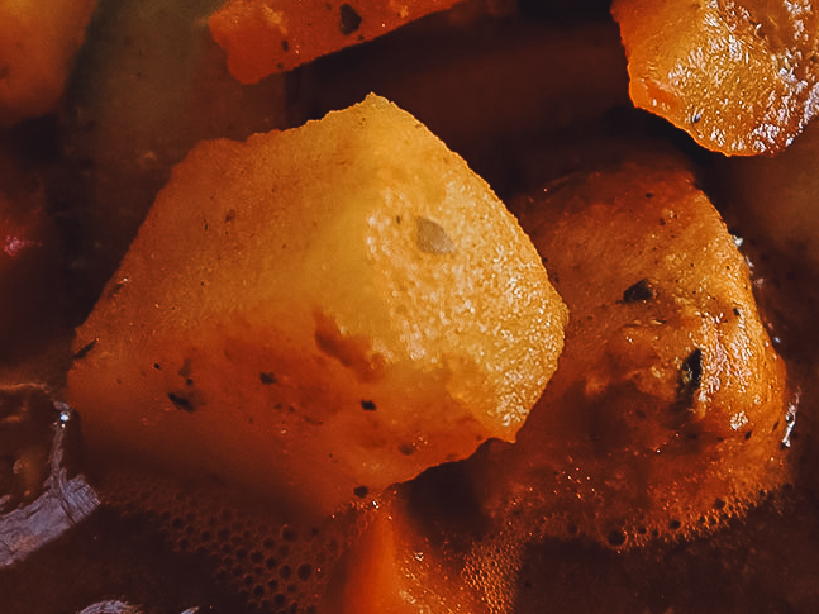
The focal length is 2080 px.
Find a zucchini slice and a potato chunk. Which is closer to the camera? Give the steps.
Zucchini slice: pixel (157, 55), depth ≈ 18.2 cm
Potato chunk: pixel (320, 315), depth ≈ 15.4 cm
Compare the depths: 15.4 < 18.2
Closer to the camera: potato chunk
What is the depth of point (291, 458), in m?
0.163
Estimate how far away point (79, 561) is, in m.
0.170
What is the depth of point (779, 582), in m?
0.171
